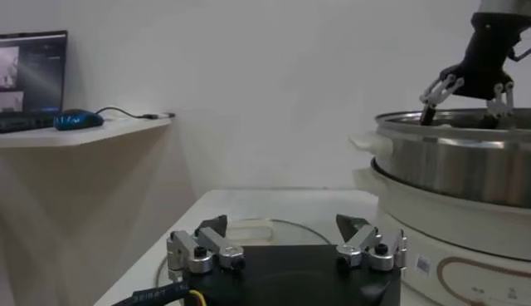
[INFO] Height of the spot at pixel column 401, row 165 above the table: 17.1 cm
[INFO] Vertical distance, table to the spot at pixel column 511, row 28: 32.6 cm
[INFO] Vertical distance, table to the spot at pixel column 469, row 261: 8.4 cm
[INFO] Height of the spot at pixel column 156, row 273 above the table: 0.0 cm
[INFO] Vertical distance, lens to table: 27.0 cm
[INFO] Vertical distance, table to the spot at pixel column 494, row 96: 23.9 cm
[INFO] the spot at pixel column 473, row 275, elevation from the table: 6.9 cm
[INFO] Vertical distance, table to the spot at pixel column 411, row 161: 18.0 cm
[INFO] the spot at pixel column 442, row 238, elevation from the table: 9.8 cm
